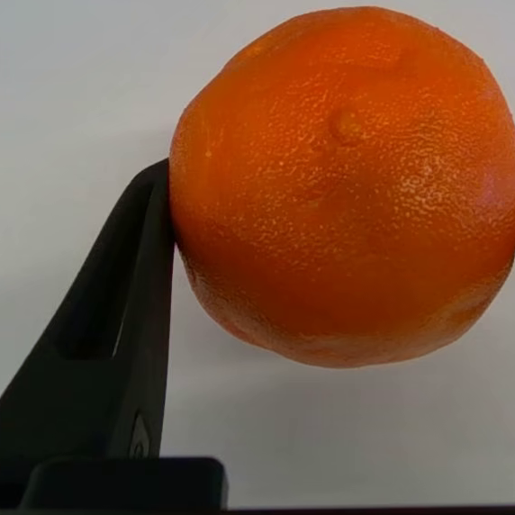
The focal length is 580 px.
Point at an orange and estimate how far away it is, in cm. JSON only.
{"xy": [353, 186], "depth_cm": 8.6}
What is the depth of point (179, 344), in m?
0.175
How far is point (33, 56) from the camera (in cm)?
18.2
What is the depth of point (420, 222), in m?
0.086
